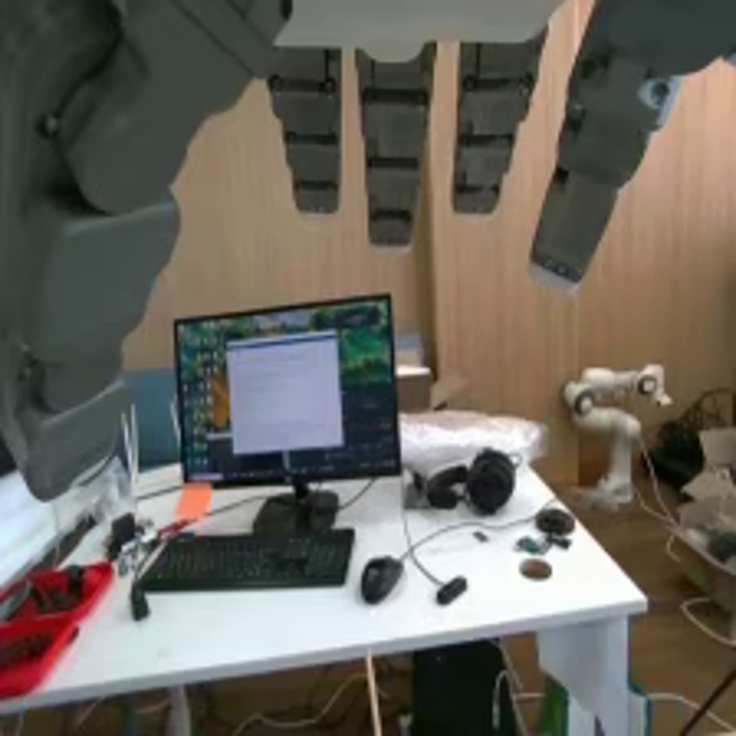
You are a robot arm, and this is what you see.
The Euclidean distance from the white desk located at [428, 616] to the surface at [106, 553] measures 0.775 m.
The distance separating the monitor located at [287, 395] and the keyboard located at [248, 560] is roughly 0.295 m.
Measured from the camera, the surface at [556, 83] is 2.514 m away.
The Euclidean distance from the surface at [563, 606] to the surface at [681, 336] measures 2.617 m.
Relative to the camera, the monitor located at [287, 395] sits at a depth of 1.086 m.
